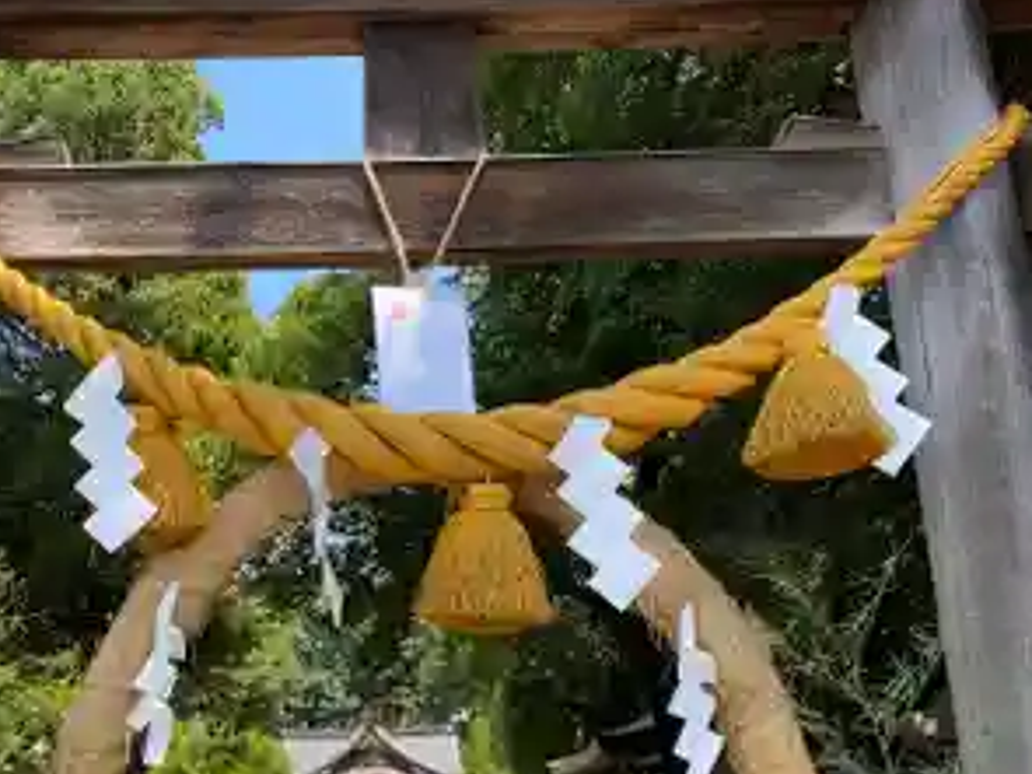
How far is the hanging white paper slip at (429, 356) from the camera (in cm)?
298.6
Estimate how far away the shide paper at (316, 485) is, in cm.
269.1
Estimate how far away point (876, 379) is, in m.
2.766
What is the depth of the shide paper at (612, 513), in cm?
262.1
